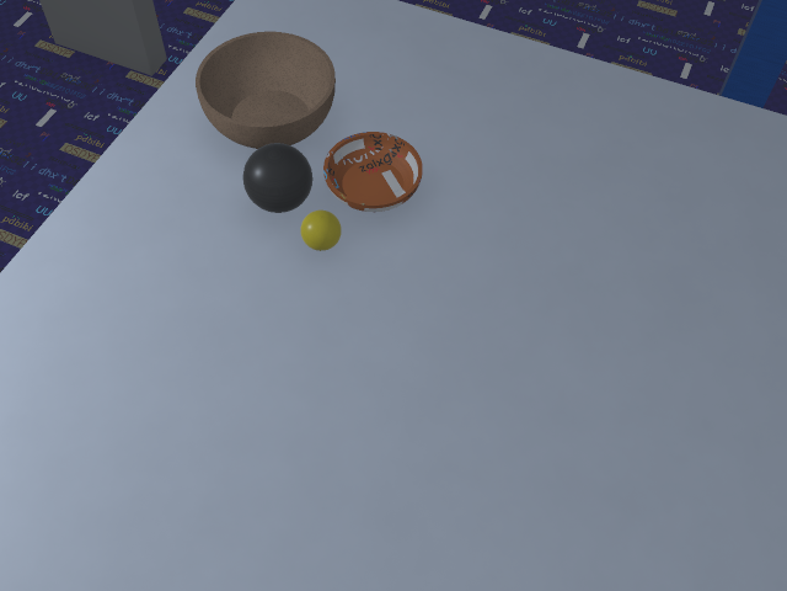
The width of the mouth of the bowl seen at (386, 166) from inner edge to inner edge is 10.0cm.
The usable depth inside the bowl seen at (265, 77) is 6.2cm.
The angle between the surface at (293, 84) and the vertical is 44°.
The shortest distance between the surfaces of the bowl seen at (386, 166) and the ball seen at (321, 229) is 2.2cm.
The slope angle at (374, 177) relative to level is 0°.
